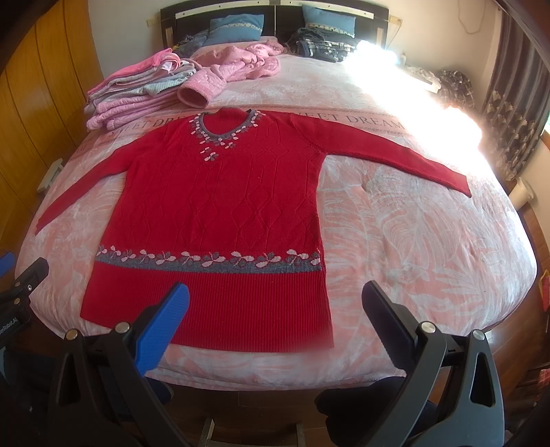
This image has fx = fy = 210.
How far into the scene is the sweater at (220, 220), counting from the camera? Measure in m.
0.325
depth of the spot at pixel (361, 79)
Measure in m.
0.781
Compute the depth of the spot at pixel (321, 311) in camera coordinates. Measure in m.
0.249
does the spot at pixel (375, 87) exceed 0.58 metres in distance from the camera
Yes.
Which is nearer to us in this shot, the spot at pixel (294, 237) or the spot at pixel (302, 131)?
spot at pixel (294, 237)
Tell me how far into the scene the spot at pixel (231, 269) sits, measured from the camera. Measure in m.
0.282
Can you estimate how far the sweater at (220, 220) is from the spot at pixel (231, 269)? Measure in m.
0.084
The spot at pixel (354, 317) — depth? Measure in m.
0.245
